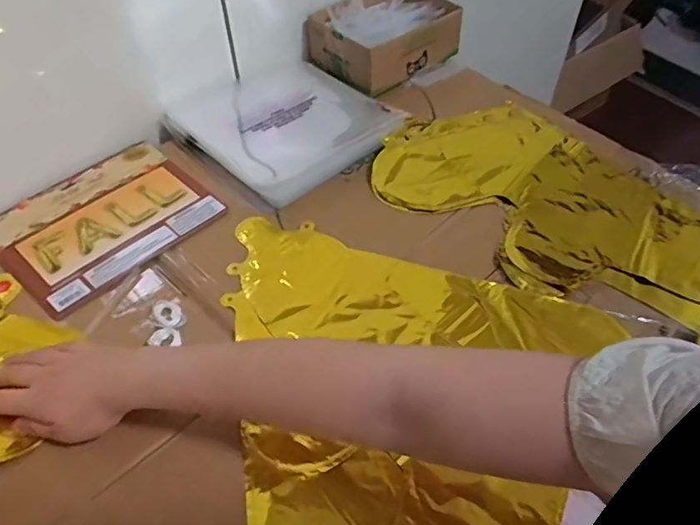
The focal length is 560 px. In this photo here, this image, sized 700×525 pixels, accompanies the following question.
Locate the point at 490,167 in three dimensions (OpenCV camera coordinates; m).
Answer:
(0.179, -0.121, 0.695)

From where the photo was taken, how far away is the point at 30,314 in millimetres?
539

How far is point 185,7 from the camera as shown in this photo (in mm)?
677

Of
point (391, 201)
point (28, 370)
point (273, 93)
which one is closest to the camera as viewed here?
point (28, 370)

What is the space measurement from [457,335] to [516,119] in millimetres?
383

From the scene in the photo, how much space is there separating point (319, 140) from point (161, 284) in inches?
13.63

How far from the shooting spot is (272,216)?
62.4cm

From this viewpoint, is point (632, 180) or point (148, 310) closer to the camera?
point (148, 310)

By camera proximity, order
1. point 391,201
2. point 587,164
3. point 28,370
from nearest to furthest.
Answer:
point 28,370 → point 391,201 → point 587,164

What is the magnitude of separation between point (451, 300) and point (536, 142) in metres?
0.319

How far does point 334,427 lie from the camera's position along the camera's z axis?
35.3 centimetres

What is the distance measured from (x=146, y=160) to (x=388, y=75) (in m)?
0.366

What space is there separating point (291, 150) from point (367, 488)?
51.0 centimetres

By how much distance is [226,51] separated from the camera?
0.731 metres

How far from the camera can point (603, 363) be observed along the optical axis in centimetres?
28.7

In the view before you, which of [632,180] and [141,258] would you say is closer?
[141,258]

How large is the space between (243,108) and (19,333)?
40.7cm

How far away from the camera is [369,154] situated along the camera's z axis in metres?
0.691

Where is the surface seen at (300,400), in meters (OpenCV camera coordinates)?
(-0.031, 0.088, 0.361)

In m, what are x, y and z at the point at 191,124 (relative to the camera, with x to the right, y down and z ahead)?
(-0.205, -0.180, 0.751)

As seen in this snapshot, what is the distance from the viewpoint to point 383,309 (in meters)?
0.540

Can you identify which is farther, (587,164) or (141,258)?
(587,164)

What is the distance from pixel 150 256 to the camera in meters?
0.582
